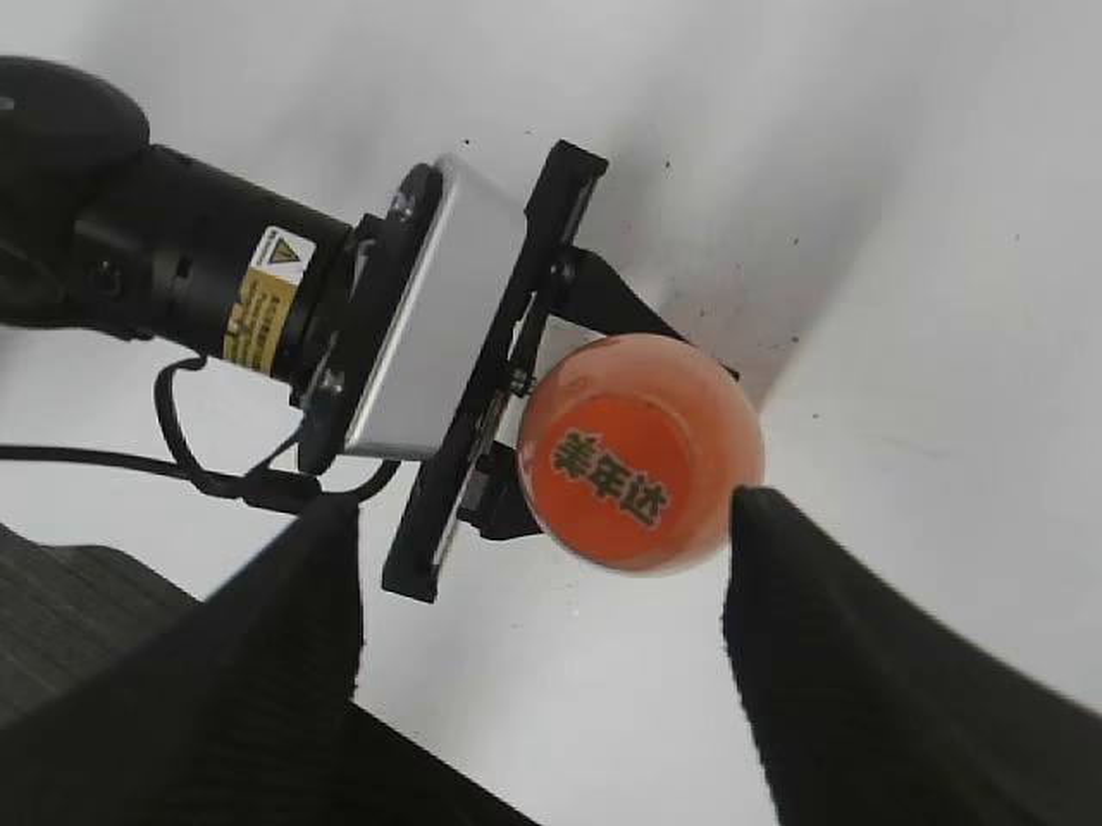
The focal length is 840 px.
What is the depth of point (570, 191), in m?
0.280
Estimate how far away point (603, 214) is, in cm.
39.6
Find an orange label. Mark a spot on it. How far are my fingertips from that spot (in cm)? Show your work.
Where the fingertips would meet: pixel (546, 558), depth ≈ 12.1 cm
Orange label: pixel (613, 460), depth ≈ 14.6 cm
Forward = object depth − fingertip depth = 14.6 − 12.1 = 2.5 cm
Right of the fingertips ≈ 1.1 cm
Down from the fingertips ≈ -1.2 cm
Distance = √(forward² + right² + down²) = √(2.5² + 1.1² + (-1.2)²) = 3.0 cm
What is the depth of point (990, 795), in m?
0.057
